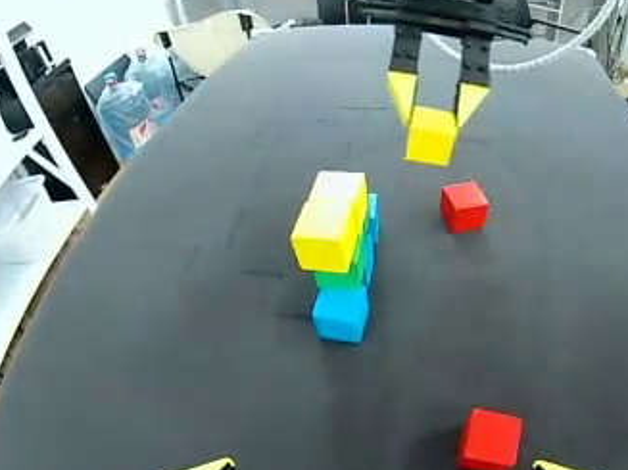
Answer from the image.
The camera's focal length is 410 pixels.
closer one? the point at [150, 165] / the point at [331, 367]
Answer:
point at [331, 367]
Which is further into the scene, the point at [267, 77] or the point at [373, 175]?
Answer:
point at [267, 77]
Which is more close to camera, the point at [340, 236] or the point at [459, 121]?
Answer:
point at [340, 236]
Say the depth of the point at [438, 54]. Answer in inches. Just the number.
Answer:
23.7
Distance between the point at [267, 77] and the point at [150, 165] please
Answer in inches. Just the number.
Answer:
9.4
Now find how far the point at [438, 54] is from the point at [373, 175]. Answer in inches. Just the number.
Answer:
13.7
